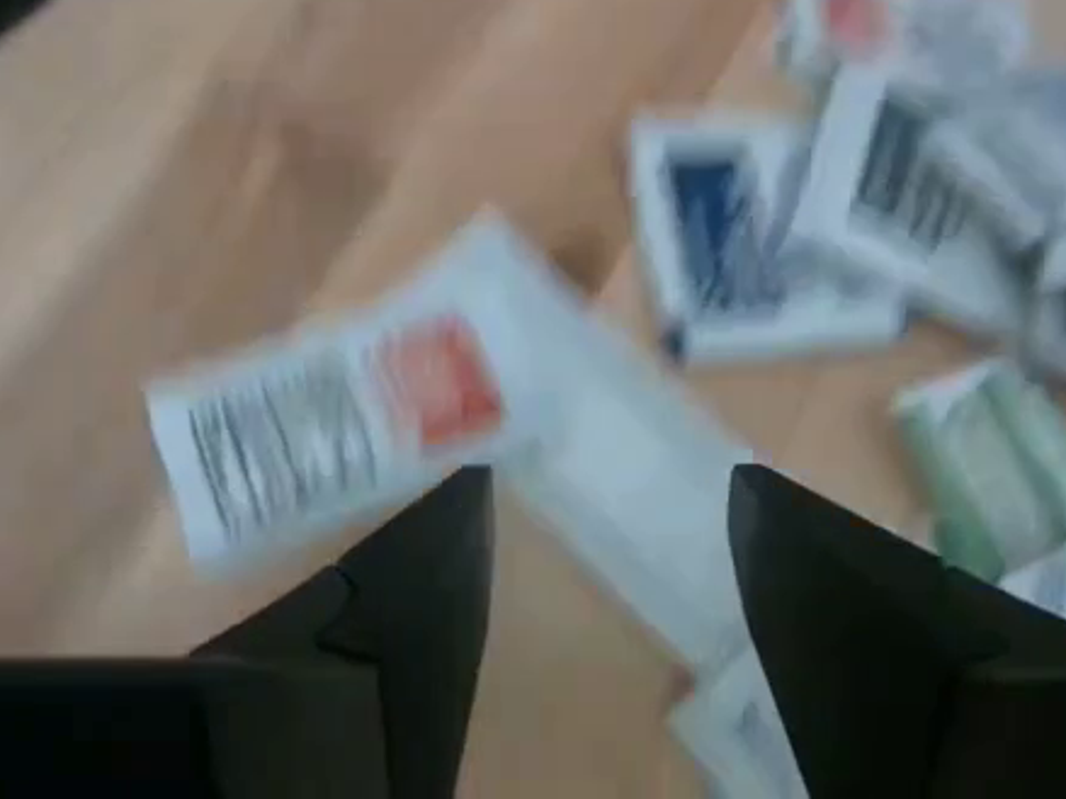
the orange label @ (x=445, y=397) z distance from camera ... 13 cm
